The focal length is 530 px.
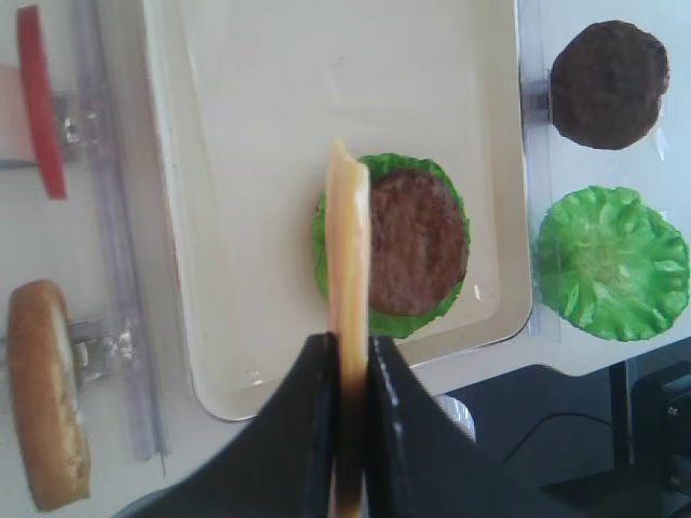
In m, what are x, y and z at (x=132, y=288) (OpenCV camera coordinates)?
(-0.119, 0.029, 0.295)

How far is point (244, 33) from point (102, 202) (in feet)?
0.421

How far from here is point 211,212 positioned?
1.027 ft

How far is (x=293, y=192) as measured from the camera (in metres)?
0.334

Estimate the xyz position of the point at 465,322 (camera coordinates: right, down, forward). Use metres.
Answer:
(0.090, 0.065, 0.399)

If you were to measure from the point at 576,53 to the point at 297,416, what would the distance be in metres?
0.383

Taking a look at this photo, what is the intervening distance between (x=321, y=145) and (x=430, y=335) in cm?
15.9

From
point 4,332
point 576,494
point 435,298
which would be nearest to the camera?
point 4,332

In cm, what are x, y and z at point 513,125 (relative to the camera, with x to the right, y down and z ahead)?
(12.0, -8.0, 38.4)

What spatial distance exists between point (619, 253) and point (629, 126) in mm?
90

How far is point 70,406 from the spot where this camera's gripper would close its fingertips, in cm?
13.4

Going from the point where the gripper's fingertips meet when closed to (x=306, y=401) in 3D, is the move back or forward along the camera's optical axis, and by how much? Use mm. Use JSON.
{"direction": "back", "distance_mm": 35}

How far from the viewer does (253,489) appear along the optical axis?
6.2 cm

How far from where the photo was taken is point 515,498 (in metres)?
0.061

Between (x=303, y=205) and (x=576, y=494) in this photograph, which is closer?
(x=303, y=205)

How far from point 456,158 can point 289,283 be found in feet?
0.503

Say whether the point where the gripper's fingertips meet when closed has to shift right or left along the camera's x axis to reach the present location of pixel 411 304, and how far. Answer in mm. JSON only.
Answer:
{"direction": "right", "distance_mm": 38}

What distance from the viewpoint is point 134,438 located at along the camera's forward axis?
0.991ft

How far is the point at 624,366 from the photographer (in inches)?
19.73

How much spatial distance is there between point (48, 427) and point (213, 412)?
0.116 metres

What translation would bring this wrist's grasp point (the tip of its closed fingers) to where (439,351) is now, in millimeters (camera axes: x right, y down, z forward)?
(63, 52, 246)

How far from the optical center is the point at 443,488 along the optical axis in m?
0.064

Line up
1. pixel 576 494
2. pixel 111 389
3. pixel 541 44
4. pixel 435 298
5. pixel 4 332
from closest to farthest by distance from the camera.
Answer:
pixel 4 332 → pixel 111 389 → pixel 435 298 → pixel 541 44 → pixel 576 494

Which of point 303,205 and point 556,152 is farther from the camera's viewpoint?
point 556,152

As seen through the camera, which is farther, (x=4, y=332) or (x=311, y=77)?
(x=311, y=77)

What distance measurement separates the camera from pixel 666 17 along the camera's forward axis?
48.1 cm

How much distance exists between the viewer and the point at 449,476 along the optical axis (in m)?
0.067
